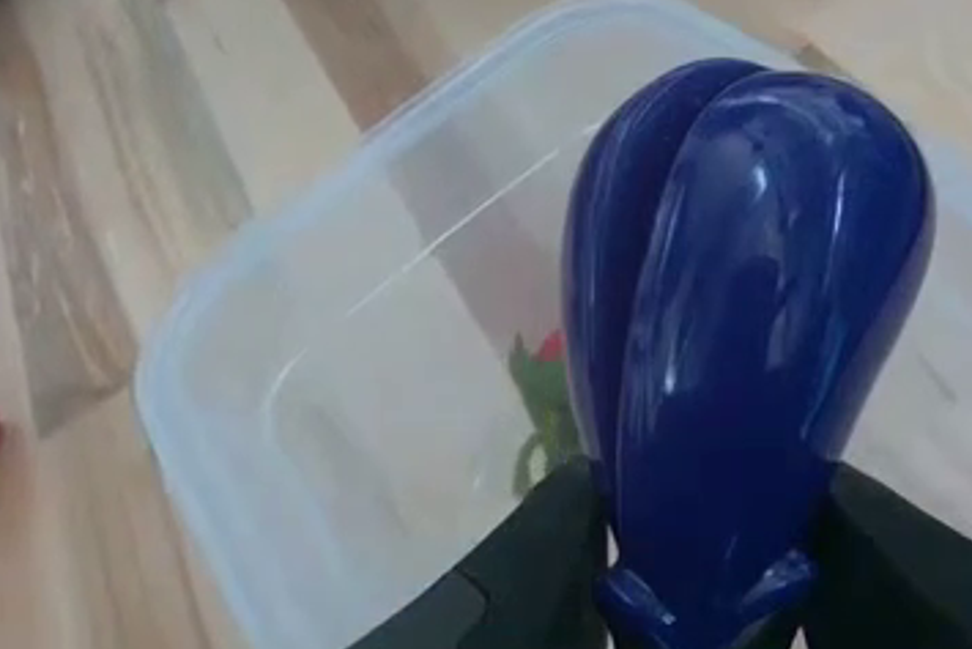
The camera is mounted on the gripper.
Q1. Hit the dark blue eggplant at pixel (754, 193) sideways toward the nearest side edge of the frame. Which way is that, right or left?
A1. right

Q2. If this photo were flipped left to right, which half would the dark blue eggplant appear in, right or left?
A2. left

